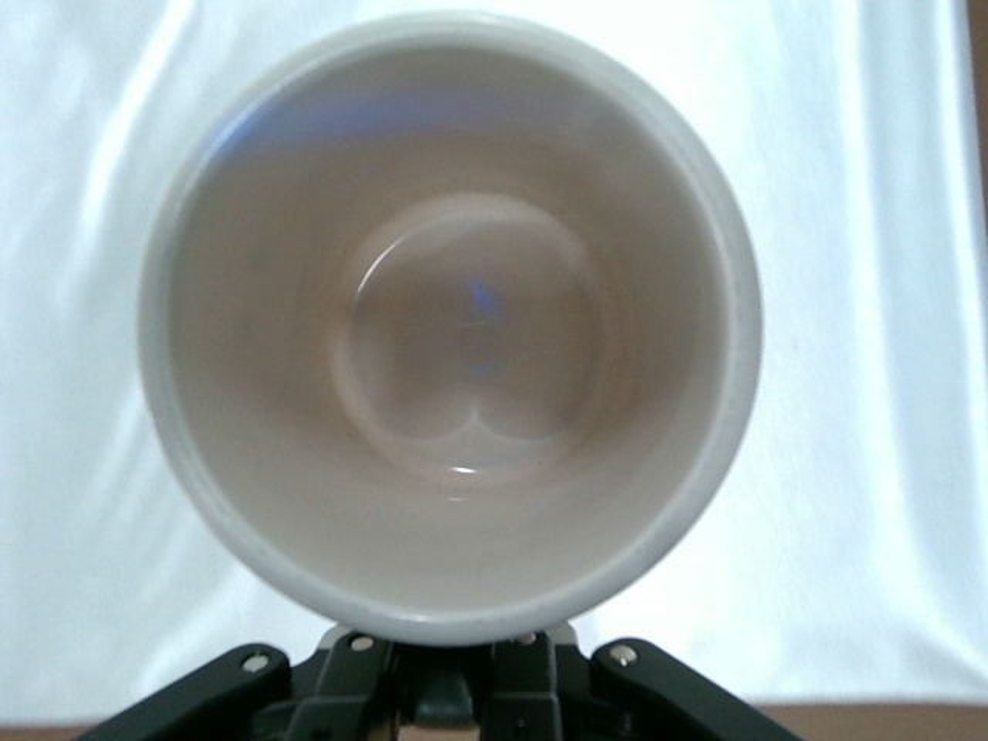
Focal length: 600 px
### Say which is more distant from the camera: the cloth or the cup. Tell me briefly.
I'd go with the cloth.

